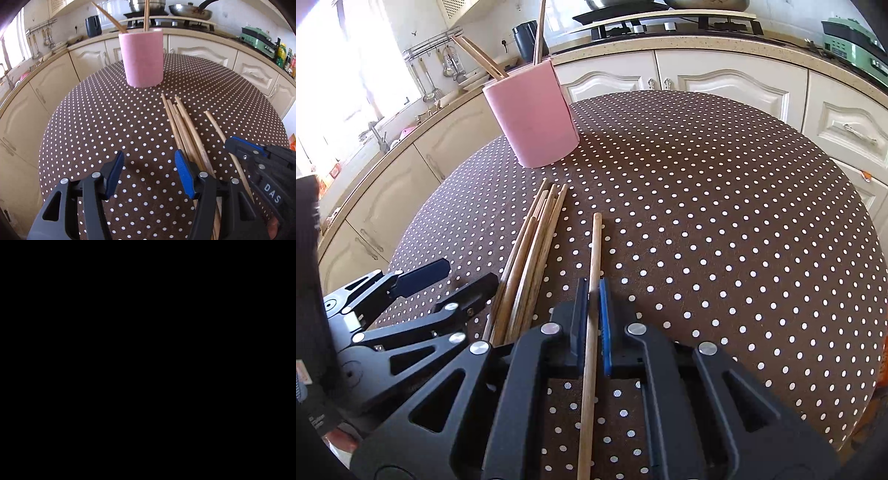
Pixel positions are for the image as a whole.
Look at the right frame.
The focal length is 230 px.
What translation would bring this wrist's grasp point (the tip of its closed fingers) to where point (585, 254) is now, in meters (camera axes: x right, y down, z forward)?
(-0.007, -0.018, 0.023)

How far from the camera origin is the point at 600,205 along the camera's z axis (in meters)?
0.180

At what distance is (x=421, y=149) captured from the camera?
0.701 m

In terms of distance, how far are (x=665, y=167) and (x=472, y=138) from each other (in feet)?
3.318

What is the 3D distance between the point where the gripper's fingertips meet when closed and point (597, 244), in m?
0.032

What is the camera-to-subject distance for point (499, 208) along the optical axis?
21.9 centimetres

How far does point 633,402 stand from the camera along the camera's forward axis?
86mm

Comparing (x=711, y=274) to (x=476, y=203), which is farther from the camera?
(x=476, y=203)

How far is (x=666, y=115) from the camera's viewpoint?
10.27 inches

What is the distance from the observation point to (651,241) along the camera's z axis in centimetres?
14.5

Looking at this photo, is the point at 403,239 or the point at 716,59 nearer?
the point at 403,239

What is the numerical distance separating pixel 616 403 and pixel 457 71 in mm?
1789

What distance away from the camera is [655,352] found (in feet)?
0.212

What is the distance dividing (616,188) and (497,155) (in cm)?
22.3

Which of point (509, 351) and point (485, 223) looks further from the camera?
point (485, 223)

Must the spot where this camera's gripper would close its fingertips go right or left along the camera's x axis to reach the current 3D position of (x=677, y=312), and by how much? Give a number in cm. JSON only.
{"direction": "right", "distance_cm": 4.4}

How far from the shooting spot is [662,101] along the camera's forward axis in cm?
29.7

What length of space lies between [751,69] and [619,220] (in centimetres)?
53.7

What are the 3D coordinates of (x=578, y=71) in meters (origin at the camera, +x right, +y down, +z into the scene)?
(-0.049, -0.497, 0.608)

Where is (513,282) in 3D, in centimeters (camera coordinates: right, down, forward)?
(-5.3, 3.6, 14.0)

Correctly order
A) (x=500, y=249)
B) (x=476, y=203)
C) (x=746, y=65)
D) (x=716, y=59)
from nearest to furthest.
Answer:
(x=500, y=249)
(x=476, y=203)
(x=746, y=65)
(x=716, y=59)

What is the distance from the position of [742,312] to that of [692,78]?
58.4 cm

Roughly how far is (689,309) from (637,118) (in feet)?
0.819

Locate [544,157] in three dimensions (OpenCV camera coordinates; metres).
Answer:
(-0.054, -0.077, 0.242)

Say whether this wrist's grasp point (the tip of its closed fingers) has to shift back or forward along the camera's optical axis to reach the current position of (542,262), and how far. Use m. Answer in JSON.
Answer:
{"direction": "forward", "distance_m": 0.024}

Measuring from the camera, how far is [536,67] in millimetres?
175

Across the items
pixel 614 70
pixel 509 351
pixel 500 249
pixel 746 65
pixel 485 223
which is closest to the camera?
pixel 509 351
